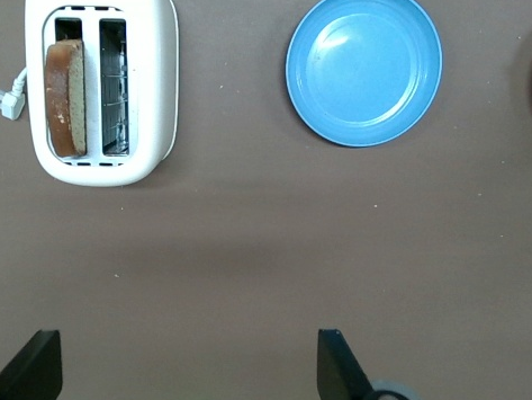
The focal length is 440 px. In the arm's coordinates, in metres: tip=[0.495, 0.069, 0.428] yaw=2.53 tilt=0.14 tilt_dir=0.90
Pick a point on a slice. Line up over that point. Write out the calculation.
Slice: pixel (63, 61)
Spot straight below the gripper: (213, 146)
Error right in the picture ~ -0.119 m
Error up in the picture ~ 0.110 m
Picture right, in the arm's axes = (cos(yaw), sin(yaw)) = (cos(2.53), sin(2.53)) = (-0.819, 0.574)
Picture up, in the arm's axes = (-sin(yaw), cos(yaw)) = (-0.574, -0.819)
Move = error right * picture right + error up * picture up = -0.119 * (-0.819, 0.574) + 0.110 * (-0.574, -0.819) = (0.034, -0.158) m
Target = tip + move = (0.495, 0.069) + (0.034, -0.158) = (0.529, -0.089) m
Length of the move = sqrt(0.034**2 + (-0.158)**2) = 0.162 m
Lined up before the move (within 0.02 m)? 0.162 >= 0.02, so no
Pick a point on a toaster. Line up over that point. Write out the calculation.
Toaster: pixel (93, 0)
Spot straight below the gripper: (213, 146)
Error right in the picture ~ -0.102 m
Error up in the picture ~ 0.165 m
Picture right, in the arm's axes = (cos(yaw), sin(yaw)) = (cos(2.53), sin(2.53)) = (-0.819, 0.574)
Picture up, in the arm's axes = (-sin(yaw), cos(yaw)) = (-0.574, -0.819)
Move = error right * picture right + error up * picture up = -0.102 * (-0.819, 0.574) + 0.165 * (-0.574, -0.819) = (-0.011, -0.194) m
Target = tip + move = (0.495, 0.069) + (-0.011, -0.194) = (0.484, -0.125) m
Length of the move = sqrt((-0.011)**2 + (-0.194)**2) = 0.194 m
Lined up before the move (within 0.02 m)? 0.194 >= 0.02, so no
